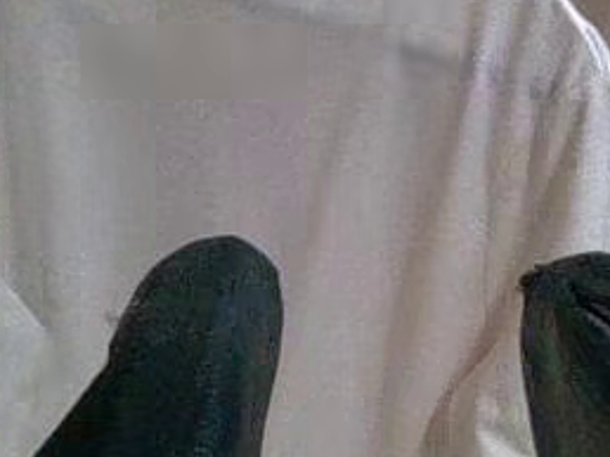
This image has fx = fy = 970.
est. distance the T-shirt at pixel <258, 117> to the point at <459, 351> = 0.149 m
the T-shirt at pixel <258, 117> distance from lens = 0.431 m
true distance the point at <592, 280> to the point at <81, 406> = 0.047 m
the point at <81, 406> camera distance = 0.074 m
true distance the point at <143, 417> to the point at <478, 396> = 0.414 m
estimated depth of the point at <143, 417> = 0.070 m
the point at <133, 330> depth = 0.083 m
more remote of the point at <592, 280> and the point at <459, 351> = The point at <459, 351>
